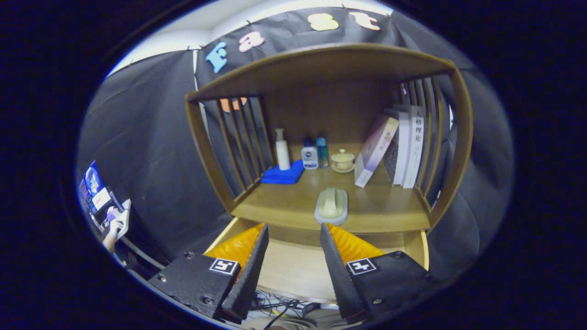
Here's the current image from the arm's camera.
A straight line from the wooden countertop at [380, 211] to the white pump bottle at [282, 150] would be 43 centimeters long.
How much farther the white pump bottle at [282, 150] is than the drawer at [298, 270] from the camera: 28 centimeters.
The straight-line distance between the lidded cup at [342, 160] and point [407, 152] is 22 centimeters.
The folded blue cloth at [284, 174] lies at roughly 53 centimeters from the camera.
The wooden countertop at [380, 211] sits 30 centimeters from the camera.
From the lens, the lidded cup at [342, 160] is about 49 centimeters away.
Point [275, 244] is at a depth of 39 centimeters.
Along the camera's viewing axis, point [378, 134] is 37 centimeters out.
